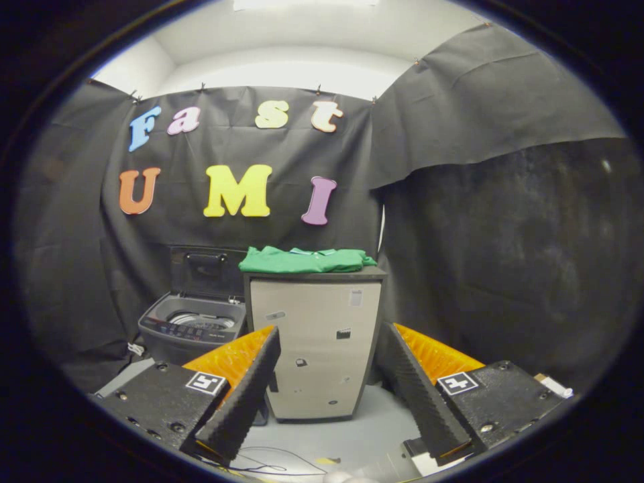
Input: Tell me the distance between the camera and the light-coloured cabinet seen at (320,349). [cm] Round it. Digits only.
Output: 55
Input: Which would the camera see as farther away: the top-loading washing machine seen at (192,329) or the point at (236,95)?
Output: point at (236,95)
Input: Which is closer to the camera if you compare the point at (335,94) and the point at (292,327)?
Output: point at (292,327)
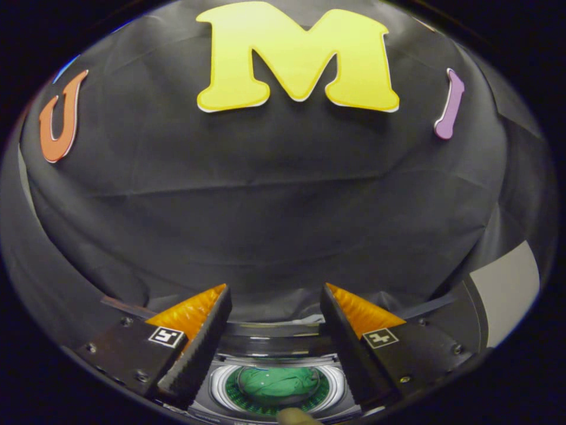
Input: Tell me the distance between the camera and the point at (311,90). [cm] Round it. Digits only.
Output: 25
Input: Which would the camera see as farther away: the point at (253,148) or the point at (305,226)?
Output: point at (305,226)
Input: Which is closer to the camera if you compare the point at (397,239) and the point at (142,132)?
Output: point at (142,132)
